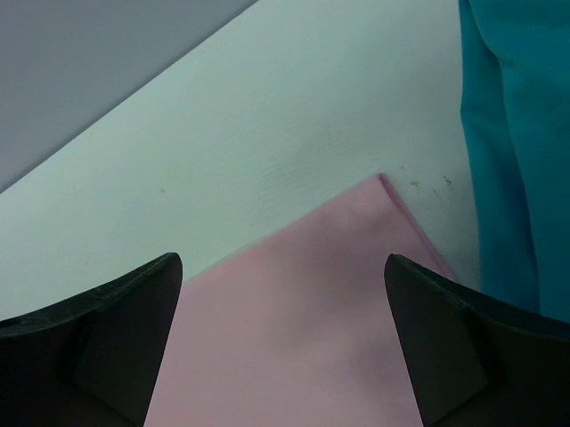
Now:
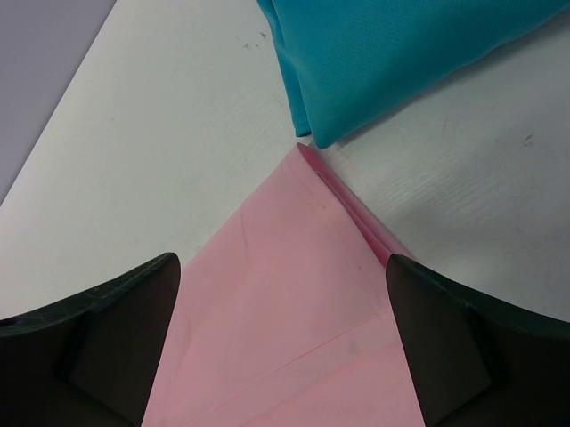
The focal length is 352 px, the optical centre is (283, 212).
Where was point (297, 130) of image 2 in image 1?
hidden
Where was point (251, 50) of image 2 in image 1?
[424, 194]
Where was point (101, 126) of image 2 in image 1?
[142, 193]
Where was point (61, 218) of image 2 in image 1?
[45, 287]
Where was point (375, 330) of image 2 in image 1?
out of view
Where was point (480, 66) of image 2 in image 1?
out of view
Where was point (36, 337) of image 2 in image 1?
on the gripper
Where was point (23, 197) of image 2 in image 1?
out of view
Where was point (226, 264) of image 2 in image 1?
out of view
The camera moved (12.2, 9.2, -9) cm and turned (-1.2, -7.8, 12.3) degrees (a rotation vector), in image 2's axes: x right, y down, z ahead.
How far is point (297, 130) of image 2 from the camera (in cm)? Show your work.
Match in image 1: hidden, so can't triangulate
Estimated depth ~ 23.9 cm
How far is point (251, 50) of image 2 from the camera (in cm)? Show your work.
Match in image 1: (424, 194)
Lens distortion: small
Without the rotation = (424, 194) rotated by (1.2, 7.8, -12.3) degrees = (475, 148)
Parallax in x = 475 - 251 = 224 px
Pixels from centre = 475 - 283 = 192 px
Depth = (focal length * move right - pixels from centre * move ahead) / parallax = (352 * 12.2 - 192 * (-9)) / 224 = (4294.4 - (-1728)) / 224 = 6022.4 / 224 = 26.9 cm
